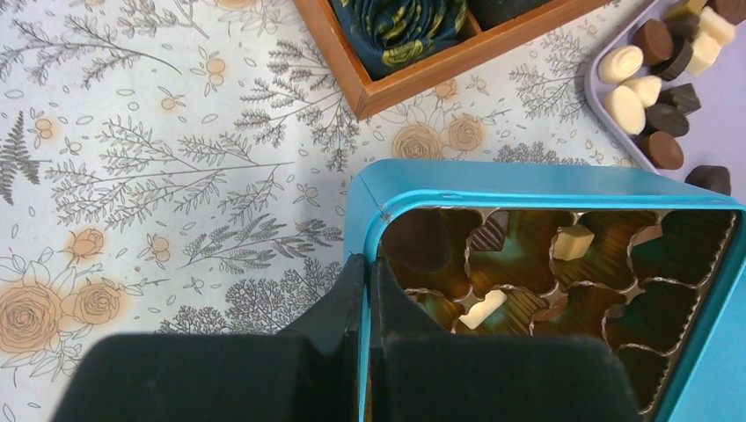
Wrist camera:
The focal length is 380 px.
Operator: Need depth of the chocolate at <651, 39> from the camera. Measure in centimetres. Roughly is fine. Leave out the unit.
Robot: 30
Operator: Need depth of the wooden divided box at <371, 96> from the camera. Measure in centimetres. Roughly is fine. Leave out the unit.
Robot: 24
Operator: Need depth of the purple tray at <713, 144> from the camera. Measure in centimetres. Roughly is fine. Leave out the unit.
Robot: 32
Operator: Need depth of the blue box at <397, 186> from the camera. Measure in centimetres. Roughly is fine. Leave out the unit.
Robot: 14
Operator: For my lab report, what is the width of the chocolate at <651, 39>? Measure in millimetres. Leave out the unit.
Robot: 27
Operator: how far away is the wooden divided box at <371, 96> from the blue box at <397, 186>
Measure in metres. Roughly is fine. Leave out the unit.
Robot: 0.11
